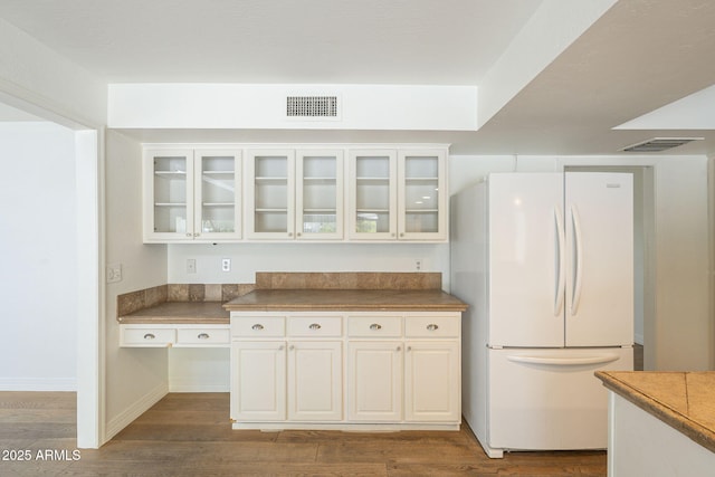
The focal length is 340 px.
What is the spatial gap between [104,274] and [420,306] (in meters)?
2.19

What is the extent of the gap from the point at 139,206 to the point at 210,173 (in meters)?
0.60

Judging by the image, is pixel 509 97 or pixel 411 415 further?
pixel 411 415

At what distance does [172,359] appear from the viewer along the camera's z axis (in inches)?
123

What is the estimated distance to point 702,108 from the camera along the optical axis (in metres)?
2.31

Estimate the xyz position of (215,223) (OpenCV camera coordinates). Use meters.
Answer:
(-1.16, -0.12, 2.79)

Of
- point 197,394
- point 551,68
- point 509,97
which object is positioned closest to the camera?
point 551,68

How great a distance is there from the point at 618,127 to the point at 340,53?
1976 mm

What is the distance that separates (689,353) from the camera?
3.11 m

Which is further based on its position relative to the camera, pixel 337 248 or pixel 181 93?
pixel 337 248

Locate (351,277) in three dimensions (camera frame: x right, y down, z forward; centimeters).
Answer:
(-6, 35, 310)

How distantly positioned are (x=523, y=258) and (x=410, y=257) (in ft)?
3.60

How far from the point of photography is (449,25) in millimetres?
1689

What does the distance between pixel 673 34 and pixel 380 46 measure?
124 cm

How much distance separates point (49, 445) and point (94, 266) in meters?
1.25

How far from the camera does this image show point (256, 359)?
95.9 inches

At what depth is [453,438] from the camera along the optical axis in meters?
2.40

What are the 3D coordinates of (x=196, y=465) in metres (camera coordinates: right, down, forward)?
(-1.01, 1.41, 2.13)

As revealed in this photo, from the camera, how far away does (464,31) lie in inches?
68.6

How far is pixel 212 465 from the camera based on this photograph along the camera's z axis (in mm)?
2133

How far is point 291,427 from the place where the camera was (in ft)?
8.13

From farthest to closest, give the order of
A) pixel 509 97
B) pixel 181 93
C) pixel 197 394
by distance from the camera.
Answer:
1. pixel 197 394
2. pixel 181 93
3. pixel 509 97
